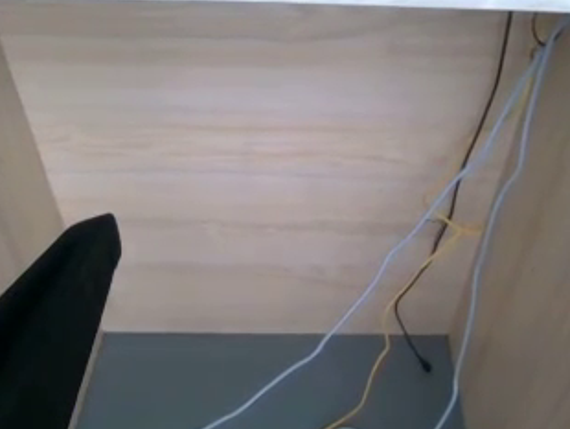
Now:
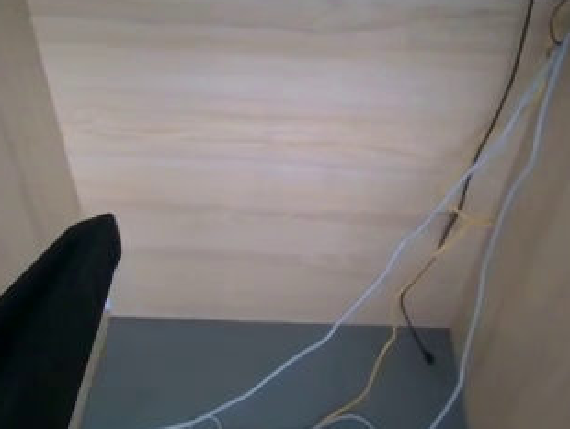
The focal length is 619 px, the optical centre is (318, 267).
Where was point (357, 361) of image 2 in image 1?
[352, 372]
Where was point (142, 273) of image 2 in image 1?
[131, 289]
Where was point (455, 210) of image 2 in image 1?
[444, 219]
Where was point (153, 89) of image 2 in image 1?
[128, 105]
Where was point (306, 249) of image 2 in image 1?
[295, 260]
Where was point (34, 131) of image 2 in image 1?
[6, 153]
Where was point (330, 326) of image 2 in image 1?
[322, 337]
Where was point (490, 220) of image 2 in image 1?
[482, 225]
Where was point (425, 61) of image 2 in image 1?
[406, 67]
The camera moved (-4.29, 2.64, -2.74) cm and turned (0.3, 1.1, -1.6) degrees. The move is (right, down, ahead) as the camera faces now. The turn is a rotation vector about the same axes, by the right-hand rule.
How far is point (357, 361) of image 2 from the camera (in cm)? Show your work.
Same point in image 1: (352, 372)
Lens distortion: small
With the camera's turn undone = (352, 372) rotated by (-0.3, -1.1, 1.6) degrees = (337, 376)
Shift in x = 337 - 357 = -20 px
Pixels from centre = 337 - 318 = 19 px
Depth = (focal length * move right - pixels from centre * move ahead) / shift = (619 * (-4.29) - 19 * (-2.74)) / (-20) = (-2655.51 - (-52.06)) / (-20) = -2603.45 / (-20) = 130.2 cm
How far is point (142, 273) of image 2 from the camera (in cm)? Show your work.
Same point in image 1: (131, 289)
Lens distortion: small
With the camera's turn undone = (131, 289) rotated by (-0.3, -1.1, 1.6) degrees = (117, 287)
Shift in x = 117 - 142 = -25 px
Pixels from centre = 117 - 318 = -201 px
Depth = (focal length * move right - pixels from centre * move ahead) / shift = (619 * (-4.29) - (-201) * (-2.74)) / (-25) = (-2655.51 - 550.74) / (-25) = -3206.25 / (-25) = 128.2 cm
